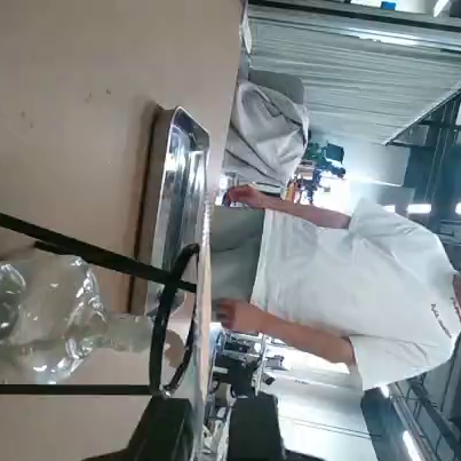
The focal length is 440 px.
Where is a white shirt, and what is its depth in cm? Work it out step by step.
Pixel: (370, 283)
Opposite edges: (324, 329), (407, 219)
Apparent span = √((407 - 324)² + (329 - 219)²) = 138 px
True span ≈ 40.3 cm
Distance from the camera = focal length × true span / apparent span = 440 × 40.3 / 138 = 128.5 cm
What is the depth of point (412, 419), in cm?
585.5
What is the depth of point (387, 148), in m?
6.499
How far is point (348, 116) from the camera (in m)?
6.025
